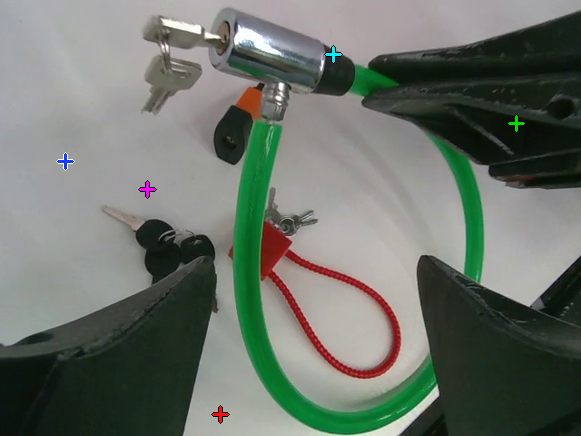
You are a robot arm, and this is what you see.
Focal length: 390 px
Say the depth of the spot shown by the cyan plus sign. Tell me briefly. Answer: Close to 6.0in.
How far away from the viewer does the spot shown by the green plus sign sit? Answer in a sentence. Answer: The camera is 6.8in from the spot shown by the green plus sign.
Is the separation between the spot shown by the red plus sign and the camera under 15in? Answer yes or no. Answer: yes
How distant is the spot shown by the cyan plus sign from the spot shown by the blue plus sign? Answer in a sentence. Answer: That's roughly 8.5in.
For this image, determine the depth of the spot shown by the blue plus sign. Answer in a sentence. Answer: I'd estimate 11.1in.
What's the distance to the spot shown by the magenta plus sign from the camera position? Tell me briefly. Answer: 11.3in.
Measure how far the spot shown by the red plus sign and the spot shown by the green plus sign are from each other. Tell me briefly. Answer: Looks like 9.1in.
